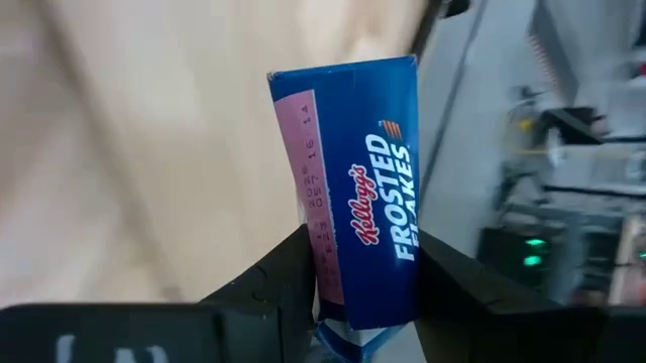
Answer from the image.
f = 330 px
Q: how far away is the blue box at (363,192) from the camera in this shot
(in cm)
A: 7.7
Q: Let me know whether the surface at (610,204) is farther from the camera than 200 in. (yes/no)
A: No
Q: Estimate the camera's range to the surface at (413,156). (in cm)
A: 7.7
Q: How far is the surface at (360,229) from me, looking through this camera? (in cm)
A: 7.9
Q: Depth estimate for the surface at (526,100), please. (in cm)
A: 300.6
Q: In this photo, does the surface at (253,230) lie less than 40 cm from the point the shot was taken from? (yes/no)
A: Yes
